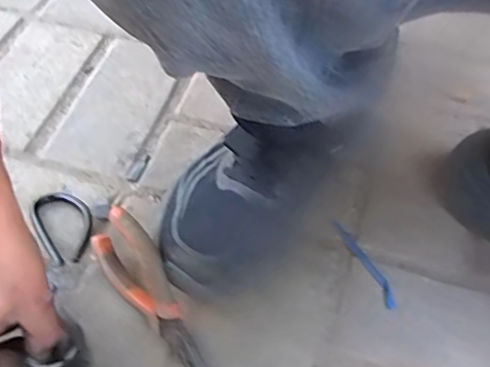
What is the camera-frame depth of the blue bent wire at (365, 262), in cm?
44.3
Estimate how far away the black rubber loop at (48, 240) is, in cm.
44.2
